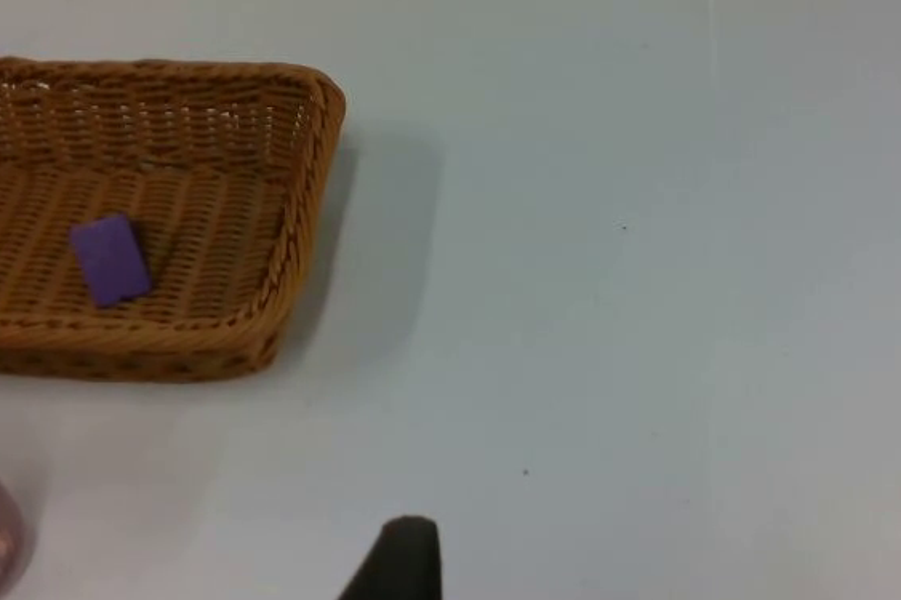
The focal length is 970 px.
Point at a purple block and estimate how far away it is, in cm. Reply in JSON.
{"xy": [109, 255], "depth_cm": 48.7}
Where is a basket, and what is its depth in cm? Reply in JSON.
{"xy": [213, 151], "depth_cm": 56.6}
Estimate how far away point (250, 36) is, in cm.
68.9
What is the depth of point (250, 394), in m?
0.477
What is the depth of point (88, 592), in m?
0.410
